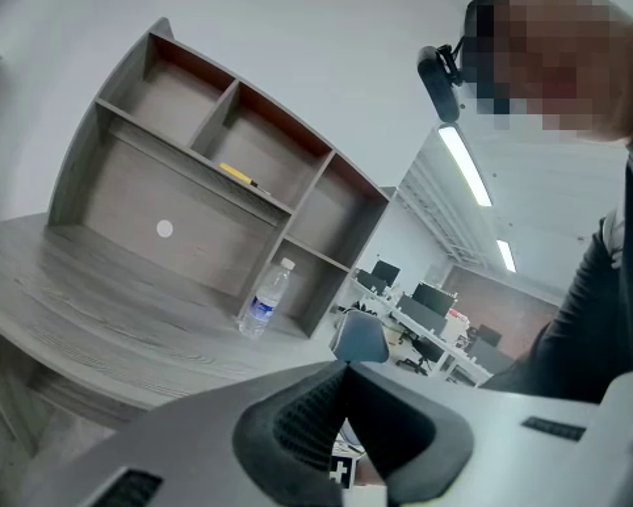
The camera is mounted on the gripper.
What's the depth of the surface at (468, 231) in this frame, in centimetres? About 330.3 centimetres from the camera.
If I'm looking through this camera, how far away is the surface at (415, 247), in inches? Estimated at 165.8 inches.
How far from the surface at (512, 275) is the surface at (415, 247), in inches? It comes to 93.5 inches.
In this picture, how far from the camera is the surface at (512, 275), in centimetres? It's 310.3 centimetres away.
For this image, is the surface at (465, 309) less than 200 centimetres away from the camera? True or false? False
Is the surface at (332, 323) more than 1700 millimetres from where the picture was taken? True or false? True
